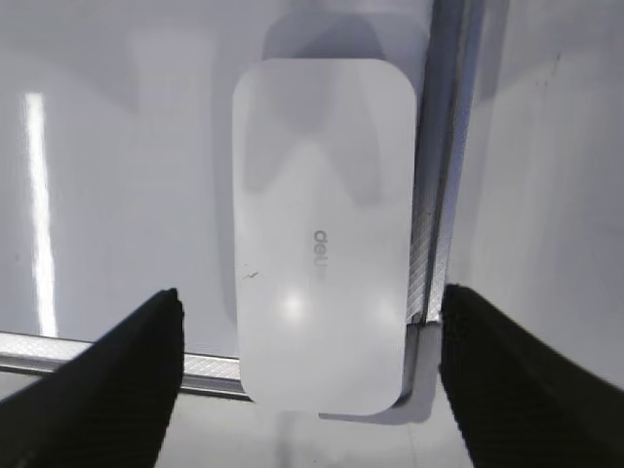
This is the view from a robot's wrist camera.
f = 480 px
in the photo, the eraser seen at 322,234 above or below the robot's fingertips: above
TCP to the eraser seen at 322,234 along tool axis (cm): 5.7
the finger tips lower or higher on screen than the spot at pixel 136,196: lower
